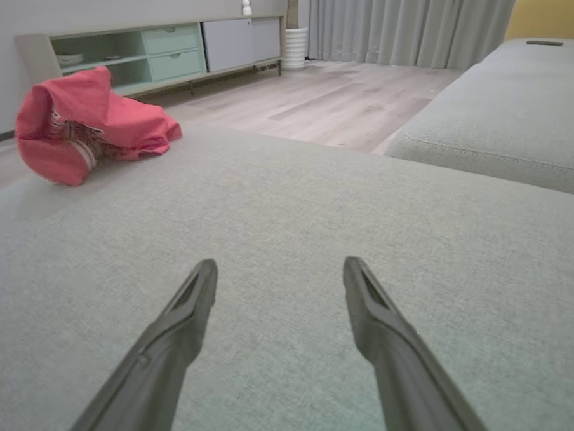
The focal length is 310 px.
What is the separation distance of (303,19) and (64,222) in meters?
4.194

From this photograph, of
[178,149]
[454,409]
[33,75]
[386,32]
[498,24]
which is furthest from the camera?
[386,32]

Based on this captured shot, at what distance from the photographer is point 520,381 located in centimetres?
14.4

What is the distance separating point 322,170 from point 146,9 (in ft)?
8.496

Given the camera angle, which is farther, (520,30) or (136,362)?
(520,30)

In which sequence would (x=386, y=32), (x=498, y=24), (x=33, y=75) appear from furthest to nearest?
(x=386, y=32)
(x=498, y=24)
(x=33, y=75)

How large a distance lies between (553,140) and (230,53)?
246.3cm

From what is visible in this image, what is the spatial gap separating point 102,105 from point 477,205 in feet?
1.300

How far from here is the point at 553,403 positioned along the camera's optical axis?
134 mm

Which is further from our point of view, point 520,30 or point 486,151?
point 520,30

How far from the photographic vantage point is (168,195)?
1.046 feet

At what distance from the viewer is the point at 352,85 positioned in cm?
269.4

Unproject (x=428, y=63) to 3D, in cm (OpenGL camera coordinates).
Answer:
(147.0, 157.4, -340.3)

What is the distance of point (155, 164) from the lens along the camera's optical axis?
39.7 centimetres

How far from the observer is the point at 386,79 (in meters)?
2.891

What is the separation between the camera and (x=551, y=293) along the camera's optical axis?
0.188 meters

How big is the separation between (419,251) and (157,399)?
0.206 m

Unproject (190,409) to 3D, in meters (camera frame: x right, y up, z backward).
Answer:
(-0.049, -0.097, -0.146)

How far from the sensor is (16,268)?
0.246 meters

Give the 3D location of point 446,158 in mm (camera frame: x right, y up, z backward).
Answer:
(272, 96, -550)

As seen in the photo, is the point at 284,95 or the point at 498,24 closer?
the point at 284,95

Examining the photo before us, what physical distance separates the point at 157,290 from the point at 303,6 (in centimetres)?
430.2

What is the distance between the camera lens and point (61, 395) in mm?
158
